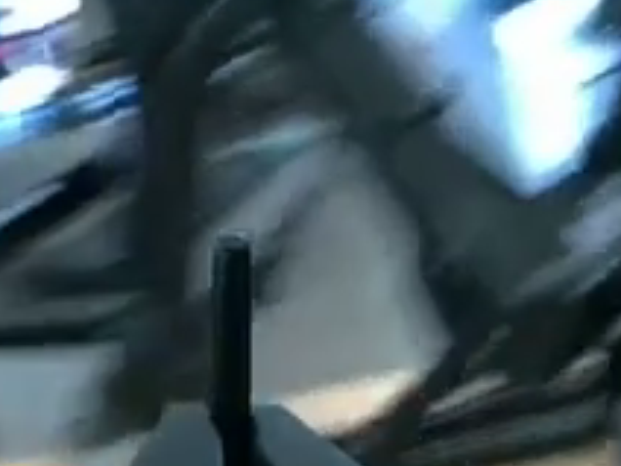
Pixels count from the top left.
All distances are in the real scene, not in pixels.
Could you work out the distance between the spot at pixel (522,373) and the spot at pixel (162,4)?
24.4 centimetres.
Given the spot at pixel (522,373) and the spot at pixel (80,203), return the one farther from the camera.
The spot at pixel (80,203).
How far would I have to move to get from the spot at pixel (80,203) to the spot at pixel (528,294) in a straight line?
100.9 centimetres.
